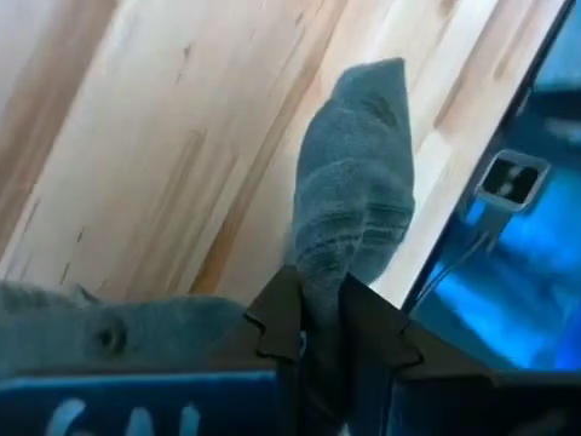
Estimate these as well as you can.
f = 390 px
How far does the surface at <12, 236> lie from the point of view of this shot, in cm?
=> 15 cm, roughly.
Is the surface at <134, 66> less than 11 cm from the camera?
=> No.
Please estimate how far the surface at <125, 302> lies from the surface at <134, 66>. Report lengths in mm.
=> approx 109 mm
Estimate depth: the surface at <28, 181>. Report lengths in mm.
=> The surface at <28, 181> sits about 149 mm away.
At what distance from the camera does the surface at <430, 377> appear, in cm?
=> Its depth is about 5 cm.
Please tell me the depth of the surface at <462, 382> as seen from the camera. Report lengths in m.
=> Roughly 0.04 m.
